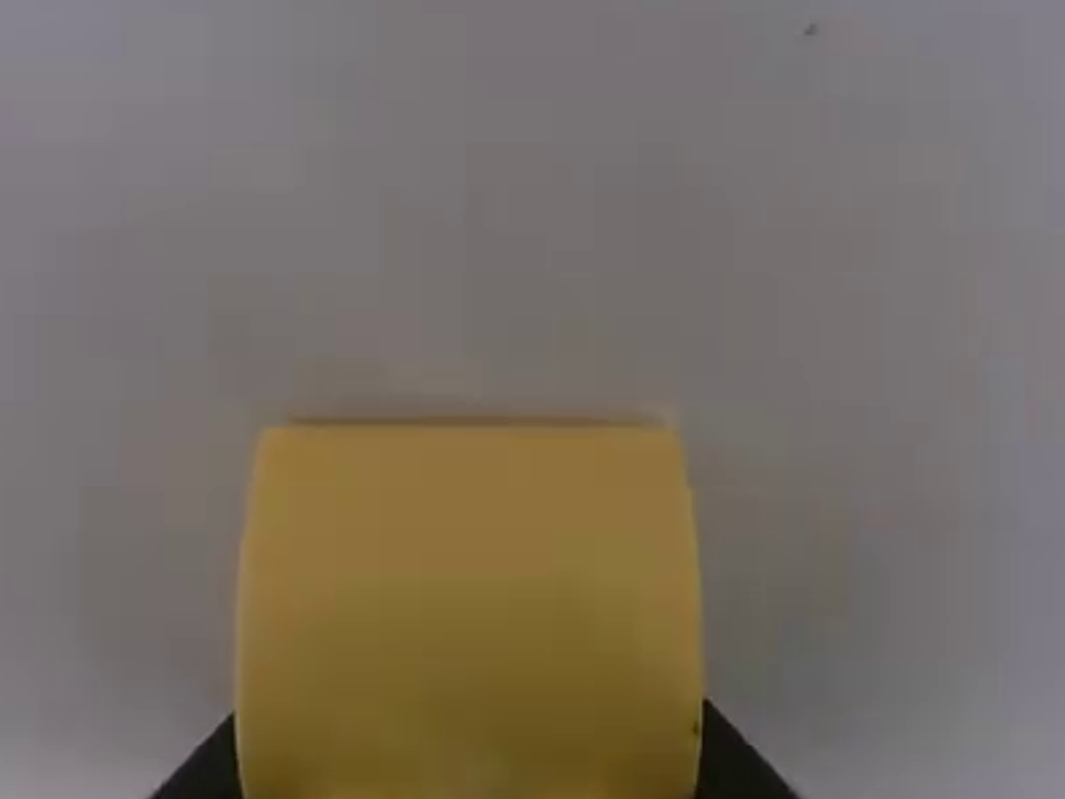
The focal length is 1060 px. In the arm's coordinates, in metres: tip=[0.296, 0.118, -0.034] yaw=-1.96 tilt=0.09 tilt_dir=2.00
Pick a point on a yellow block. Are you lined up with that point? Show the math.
Yellow block: at (466, 617)
Where the gripper would land: (476, 757)
Offset right in the picture ≈ 0.000 m
Offset up in the picture ≈ 0.026 m
Picture right, in the arm's axes = (cos(yaw), sin(yaw)) = (cos(-1.96), sin(-1.96)) = (-0.379, -0.925)
Picture up, in the arm's axes = (-sin(yaw), cos(yaw)) = (0.925, -0.379)
Move = offset right × picture right + offset up × picture up = 0.000 × (-0.379, -0.925) + 0.026 × (0.925, -0.379) = (0.024, -0.010) m
Target = tip + move = (0.296, 0.118) + (0.024, -0.010) = (0.320, 0.108) m
Distance to move = √(0.024² + (-0.010)²) = 0.026 m
Lined up (within 0.02 m)? 0.026 ≥ 0.02, so no
